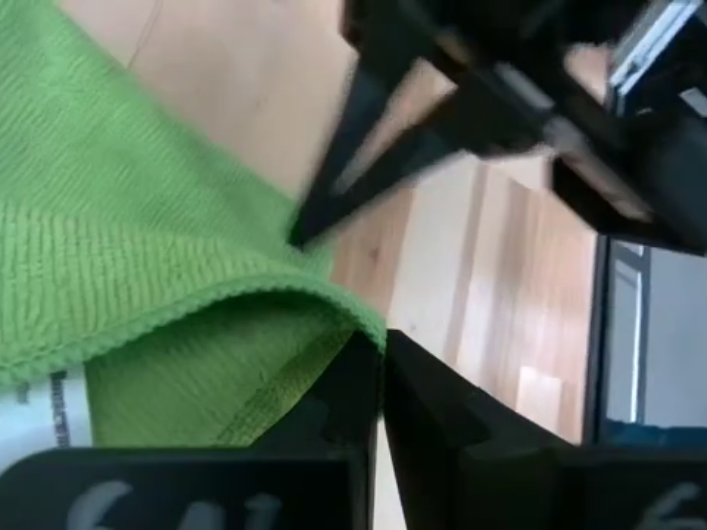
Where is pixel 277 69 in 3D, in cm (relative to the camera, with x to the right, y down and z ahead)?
(-3.4, -8.6, 20.8)

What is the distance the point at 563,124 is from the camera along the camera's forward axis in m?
0.144

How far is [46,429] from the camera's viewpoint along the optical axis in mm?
117

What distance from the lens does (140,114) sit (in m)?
0.172

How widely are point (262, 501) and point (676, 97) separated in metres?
0.573

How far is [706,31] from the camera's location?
426mm

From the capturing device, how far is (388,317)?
0.710 feet

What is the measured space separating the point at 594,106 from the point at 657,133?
0.72 inches

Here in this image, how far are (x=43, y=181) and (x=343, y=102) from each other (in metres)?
0.100

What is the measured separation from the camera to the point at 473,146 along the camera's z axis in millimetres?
143

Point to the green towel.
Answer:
(34, 251)

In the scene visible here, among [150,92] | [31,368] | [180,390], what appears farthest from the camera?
[150,92]

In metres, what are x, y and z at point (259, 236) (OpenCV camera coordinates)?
(-0.038, -0.011, 0.189)

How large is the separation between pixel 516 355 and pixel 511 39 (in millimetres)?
169

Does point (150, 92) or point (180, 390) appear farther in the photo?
point (150, 92)

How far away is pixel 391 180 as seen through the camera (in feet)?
0.490

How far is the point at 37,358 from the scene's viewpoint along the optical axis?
112 millimetres

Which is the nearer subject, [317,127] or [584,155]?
[584,155]
